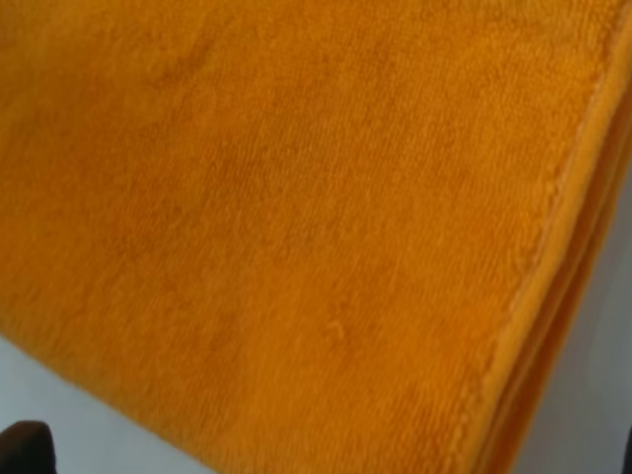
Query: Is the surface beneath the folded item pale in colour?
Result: Yes, it is pale.
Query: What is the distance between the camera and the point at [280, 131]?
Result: Looking through the camera, the point at [280, 131] is about 20.3 centimetres away.
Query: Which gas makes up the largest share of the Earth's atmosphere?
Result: Nitrogen
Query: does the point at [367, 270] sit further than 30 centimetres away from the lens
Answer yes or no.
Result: no
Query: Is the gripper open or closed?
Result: The gripper appears to be open, with its dark fingertips far apart at opposite edges of the view.
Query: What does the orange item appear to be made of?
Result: Soft, fuzzy fabric
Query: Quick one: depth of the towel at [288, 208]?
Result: Relative to the camera, the towel at [288, 208] sits at a depth of 19.8 centimetres.
